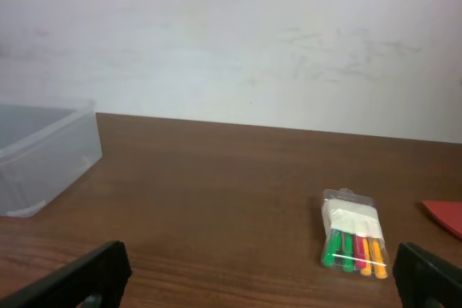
(1) In the picture, do the jaws of the gripper sit to the left or to the right of the container at <43, 136>?
Options: right | left
Solution: right
(2) Would moving the gripper ahead by 48 centimetres carry its fingertips past the container at <43, 136>?
Options: No | Yes
Solution: Yes
